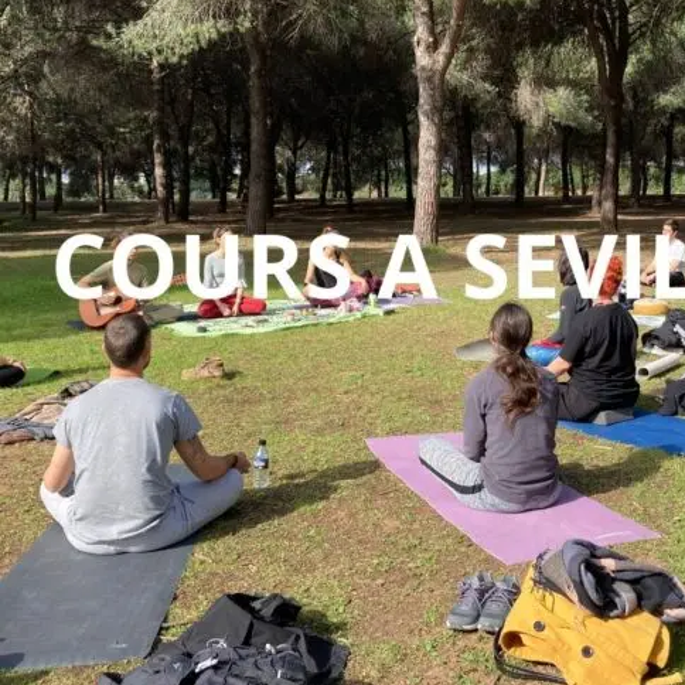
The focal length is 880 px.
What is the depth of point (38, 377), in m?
7.934
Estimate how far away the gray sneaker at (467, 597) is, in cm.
361.5
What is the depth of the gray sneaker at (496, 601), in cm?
357.2
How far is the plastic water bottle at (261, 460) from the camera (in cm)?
534.0
